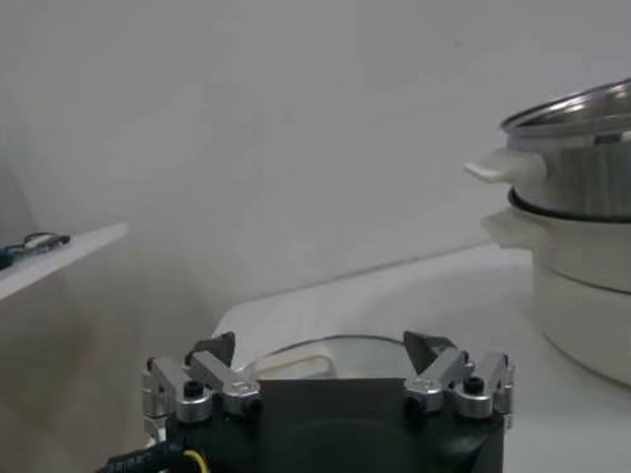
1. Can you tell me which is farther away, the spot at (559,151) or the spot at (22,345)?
That would be the spot at (22,345).
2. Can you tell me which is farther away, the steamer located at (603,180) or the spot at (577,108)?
That would be the spot at (577,108).
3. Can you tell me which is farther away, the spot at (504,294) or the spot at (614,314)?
That would be the spot at (504,294).
